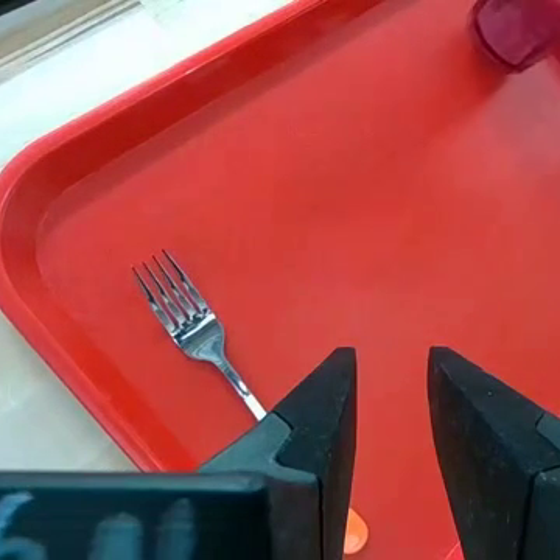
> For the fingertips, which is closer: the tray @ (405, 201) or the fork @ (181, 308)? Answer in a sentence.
Given the tray and the fork @ (181, 308), the closer one to the gripper is the fork.
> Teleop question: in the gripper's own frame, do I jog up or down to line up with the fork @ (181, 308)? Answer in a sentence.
For pointing at the fork @ (181, 308), the required vertical shift in the end effector's frame is down.
